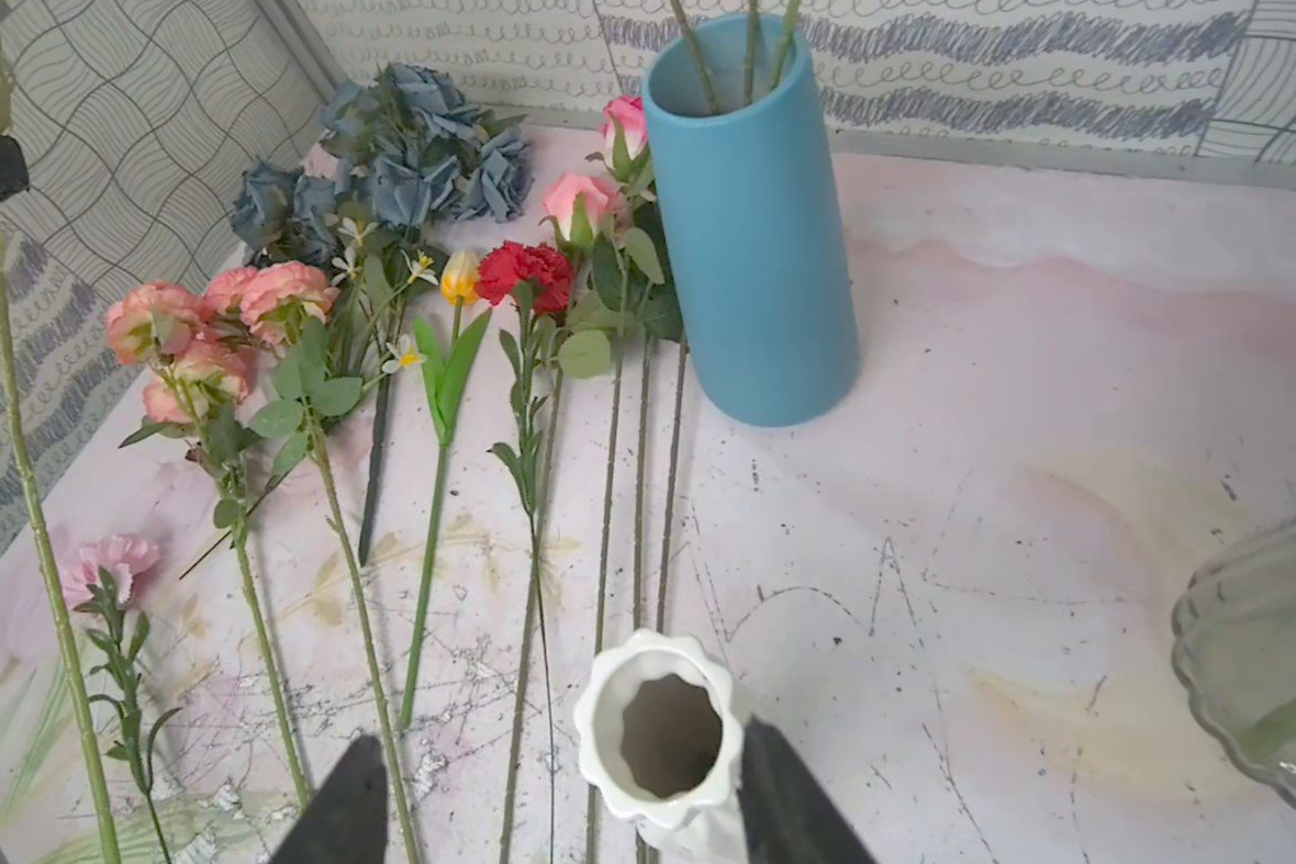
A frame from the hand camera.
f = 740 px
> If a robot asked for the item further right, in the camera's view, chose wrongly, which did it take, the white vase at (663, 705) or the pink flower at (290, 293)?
The pink flower.
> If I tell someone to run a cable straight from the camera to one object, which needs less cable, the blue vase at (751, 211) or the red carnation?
The blue vase.
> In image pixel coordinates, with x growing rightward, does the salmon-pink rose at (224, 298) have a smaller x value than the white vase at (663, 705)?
Yes.
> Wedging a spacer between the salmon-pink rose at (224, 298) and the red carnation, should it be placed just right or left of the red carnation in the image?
Left.
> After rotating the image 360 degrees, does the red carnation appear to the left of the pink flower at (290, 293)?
No.
